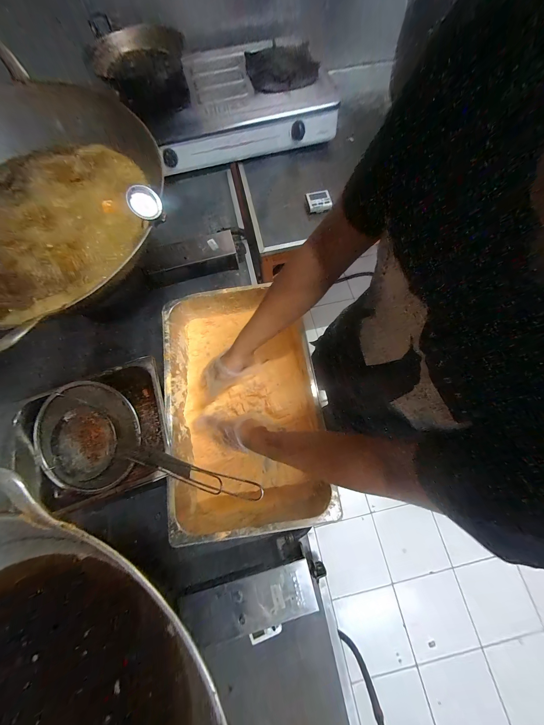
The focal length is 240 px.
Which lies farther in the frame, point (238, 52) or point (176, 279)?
point (238, 52)

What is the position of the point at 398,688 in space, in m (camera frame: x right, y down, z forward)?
(0.559, 1.443, 1.068)

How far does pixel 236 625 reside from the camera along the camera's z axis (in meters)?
0.434

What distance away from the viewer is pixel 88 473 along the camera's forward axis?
553mm

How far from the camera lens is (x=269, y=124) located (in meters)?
0.769

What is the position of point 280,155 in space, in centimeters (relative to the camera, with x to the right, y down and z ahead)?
(3.1, -73.4, 85.3)

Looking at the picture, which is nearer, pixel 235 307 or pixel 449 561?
pixel 235 307

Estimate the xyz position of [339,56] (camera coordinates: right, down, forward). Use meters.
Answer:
(0.257, -1.166, 0.918)

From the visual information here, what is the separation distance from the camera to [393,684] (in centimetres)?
107.3

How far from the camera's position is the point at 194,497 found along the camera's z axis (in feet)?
1.796

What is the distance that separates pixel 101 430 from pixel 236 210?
2.764 feet

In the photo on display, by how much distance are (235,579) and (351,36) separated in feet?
5.590

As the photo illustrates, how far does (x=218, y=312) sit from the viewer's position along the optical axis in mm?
664

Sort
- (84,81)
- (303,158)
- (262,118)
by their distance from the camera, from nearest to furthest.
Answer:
(84,81) → (262,118) → (303,158)

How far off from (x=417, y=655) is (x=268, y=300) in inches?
69.42

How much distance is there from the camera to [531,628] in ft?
3.739

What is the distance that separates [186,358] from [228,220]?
0.587 meters

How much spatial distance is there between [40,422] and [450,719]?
1.980 m

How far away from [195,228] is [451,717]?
2318 mm

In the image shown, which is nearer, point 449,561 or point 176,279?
point 176,279

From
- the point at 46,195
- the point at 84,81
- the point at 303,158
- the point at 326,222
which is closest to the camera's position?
the point at 326,222

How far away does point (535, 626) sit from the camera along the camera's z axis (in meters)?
1.144

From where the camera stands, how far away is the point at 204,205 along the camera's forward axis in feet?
2.825
